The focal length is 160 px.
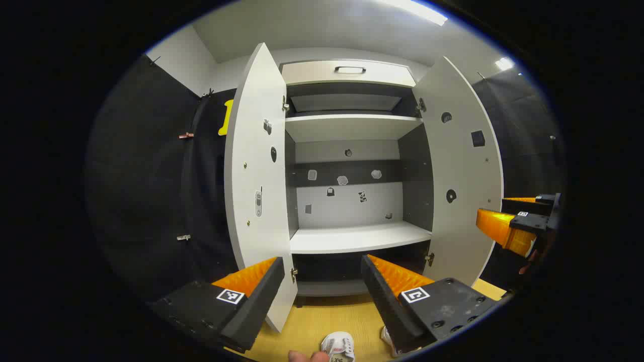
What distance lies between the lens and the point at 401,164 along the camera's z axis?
676 millimetres

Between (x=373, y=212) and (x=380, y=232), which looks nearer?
(x=380, y=232)

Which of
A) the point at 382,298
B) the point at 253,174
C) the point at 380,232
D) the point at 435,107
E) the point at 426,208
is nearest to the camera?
the point at 382,298

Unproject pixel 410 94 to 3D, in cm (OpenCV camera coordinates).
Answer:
(35.0, -39.4, 47.1)

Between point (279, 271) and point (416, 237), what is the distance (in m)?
0.46

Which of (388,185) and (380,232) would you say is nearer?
(380,232)

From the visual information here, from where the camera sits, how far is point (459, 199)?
29.6 cm

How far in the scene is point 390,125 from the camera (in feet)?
1.71

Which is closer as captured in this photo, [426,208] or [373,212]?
[426,208]

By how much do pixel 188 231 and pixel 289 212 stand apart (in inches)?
30.27

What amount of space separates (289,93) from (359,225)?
688 mm

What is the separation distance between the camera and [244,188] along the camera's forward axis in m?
0.22

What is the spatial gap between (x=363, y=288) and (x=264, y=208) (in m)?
0.46

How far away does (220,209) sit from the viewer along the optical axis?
817 millimetres

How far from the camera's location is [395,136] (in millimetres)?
646

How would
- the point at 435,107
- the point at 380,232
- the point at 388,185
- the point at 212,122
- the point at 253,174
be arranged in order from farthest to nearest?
the point at 212,122 > the point at 388,185 > the point at 380,232 > the point at 435,107 > the point at 253,174

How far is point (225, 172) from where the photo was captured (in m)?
0.19

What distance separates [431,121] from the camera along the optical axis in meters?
0.38

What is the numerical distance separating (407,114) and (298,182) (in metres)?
0.58

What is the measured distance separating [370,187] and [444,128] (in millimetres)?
442

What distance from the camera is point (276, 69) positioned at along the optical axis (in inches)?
13.66

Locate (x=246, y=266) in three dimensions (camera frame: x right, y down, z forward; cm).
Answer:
(-11.1, 14.2, 19.1)

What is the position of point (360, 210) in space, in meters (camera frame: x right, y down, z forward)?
(0.180, 0.142, 0.707)
